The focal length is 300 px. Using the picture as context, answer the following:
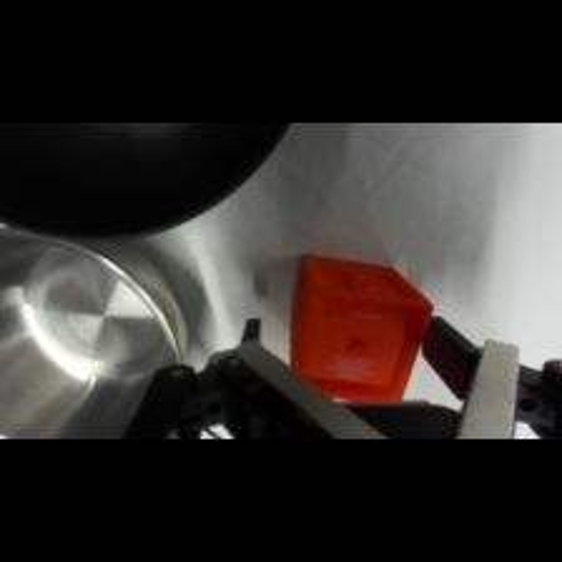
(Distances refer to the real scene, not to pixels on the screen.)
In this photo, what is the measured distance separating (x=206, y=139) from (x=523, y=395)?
0.164 m

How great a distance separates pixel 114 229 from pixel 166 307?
1.93 inches

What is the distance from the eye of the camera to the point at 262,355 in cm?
10.1

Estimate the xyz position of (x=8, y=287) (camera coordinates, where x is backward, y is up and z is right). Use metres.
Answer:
(-0.175, -0.001, -0.158)

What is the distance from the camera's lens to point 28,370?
0.186 metres

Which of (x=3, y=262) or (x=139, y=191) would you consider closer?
(x=139, y=191)

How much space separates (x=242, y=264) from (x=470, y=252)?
127 millimetres

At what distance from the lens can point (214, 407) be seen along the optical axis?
0.104 m

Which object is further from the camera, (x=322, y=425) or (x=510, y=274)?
(x=510, y=274)

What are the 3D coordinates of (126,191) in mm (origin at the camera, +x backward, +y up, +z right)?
(-131, 40, -67)

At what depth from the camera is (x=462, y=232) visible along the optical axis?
0.163 meters

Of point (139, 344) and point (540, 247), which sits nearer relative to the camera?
point (540, 247)

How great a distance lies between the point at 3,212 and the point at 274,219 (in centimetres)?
11.1

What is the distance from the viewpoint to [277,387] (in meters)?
0.086

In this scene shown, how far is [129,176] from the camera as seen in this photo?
5.47 inches

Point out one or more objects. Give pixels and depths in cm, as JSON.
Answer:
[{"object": "shiny steel pot", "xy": [76, 327], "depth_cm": 19.1}, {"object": "white worktop", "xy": [415, 201], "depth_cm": 15.9}, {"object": "red cube", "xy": [355, 329], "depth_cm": 13.2}, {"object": "matte black bowl", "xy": [126, 176], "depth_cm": 13.9}]

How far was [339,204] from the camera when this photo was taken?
0.161 meters

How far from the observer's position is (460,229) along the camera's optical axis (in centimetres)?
16.3
